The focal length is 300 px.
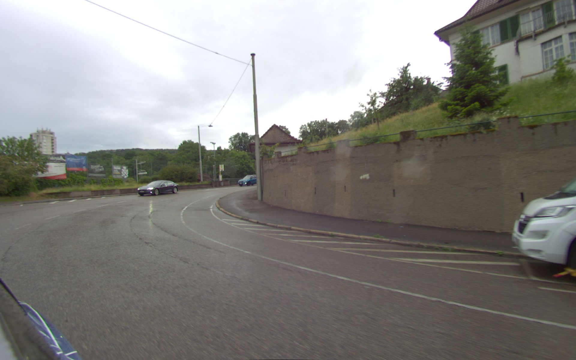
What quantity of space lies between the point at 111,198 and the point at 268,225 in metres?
25.3

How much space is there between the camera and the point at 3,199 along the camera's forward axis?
22.2 m

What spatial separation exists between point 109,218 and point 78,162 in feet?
101

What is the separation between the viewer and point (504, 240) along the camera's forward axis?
840 cm

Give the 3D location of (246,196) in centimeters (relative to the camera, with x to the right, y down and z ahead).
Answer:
(-384, 172, 3080)

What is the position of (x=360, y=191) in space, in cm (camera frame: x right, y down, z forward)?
(319, 50, 1236)

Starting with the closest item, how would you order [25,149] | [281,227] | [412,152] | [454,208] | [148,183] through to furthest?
[454,208] < [412,152] < [281,227] < [25,149] < [148,183]

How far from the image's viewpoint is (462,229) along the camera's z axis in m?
9.60

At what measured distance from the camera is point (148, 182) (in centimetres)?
4574

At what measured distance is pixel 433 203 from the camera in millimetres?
10267

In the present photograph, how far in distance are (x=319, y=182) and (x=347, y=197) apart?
194cm

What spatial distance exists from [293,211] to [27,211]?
17.8 m

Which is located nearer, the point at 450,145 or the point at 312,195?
the point at 450,145

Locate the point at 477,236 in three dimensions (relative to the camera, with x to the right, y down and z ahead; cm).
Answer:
(577, 167, 893)

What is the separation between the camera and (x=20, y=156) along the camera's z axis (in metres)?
33.1

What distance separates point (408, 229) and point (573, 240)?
19.0ft

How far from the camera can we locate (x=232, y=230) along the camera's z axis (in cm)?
1182

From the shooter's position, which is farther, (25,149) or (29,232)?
(25,149)

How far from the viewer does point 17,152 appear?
106ft

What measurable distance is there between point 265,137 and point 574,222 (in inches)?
857

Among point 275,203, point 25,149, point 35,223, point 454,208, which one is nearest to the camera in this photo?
point 454,208

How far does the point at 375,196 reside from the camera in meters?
11.8

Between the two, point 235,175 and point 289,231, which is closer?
point 289,231
